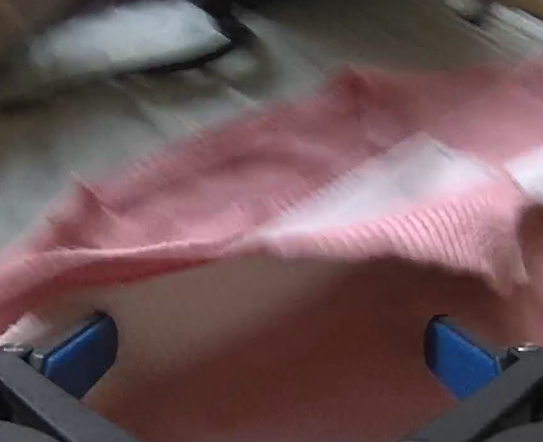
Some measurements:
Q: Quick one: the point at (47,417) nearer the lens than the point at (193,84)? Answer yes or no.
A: yes
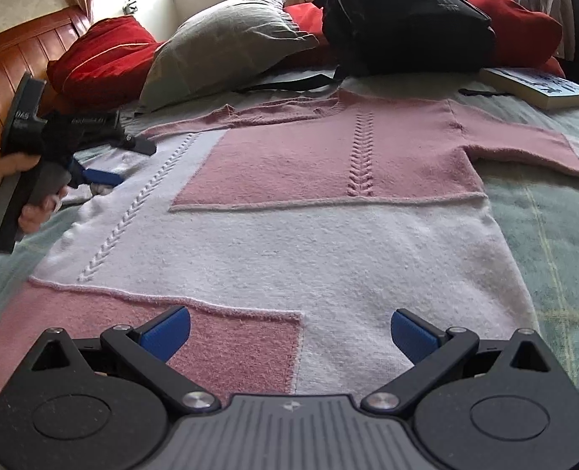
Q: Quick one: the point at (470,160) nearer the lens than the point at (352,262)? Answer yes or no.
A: no
